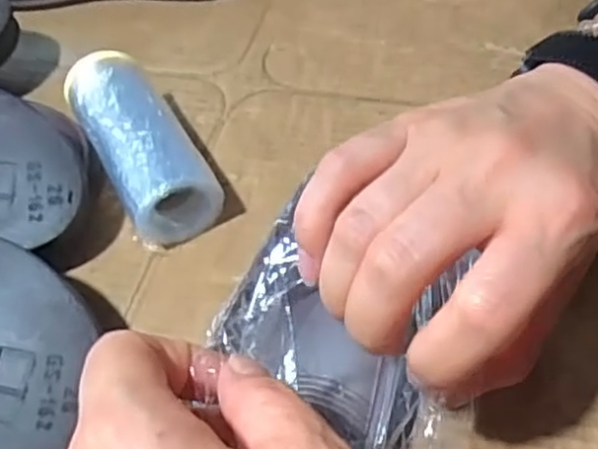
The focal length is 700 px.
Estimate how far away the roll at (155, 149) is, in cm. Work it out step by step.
Opposite edges: (94, 52), (195, 237)
True size ≈ 10.4 cm
Size in the image = √((195 − 94)² + (237 − 52)²) = 211 px
Depth = focal length × true size / size in the image = 700 × 10.4 / 211 = 34.5 cm
